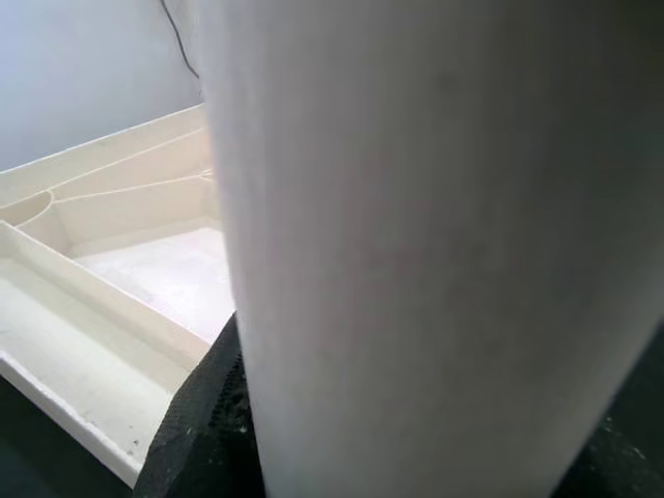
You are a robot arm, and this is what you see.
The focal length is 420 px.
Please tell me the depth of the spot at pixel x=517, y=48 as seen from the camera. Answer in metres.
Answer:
0.039
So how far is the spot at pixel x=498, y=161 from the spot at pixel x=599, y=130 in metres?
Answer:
0.010
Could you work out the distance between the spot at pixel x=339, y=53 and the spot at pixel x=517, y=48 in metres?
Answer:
0.017
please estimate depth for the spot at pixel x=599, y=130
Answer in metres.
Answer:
0.042
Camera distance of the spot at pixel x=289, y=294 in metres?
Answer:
0.055
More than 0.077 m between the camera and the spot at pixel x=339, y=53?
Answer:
No.
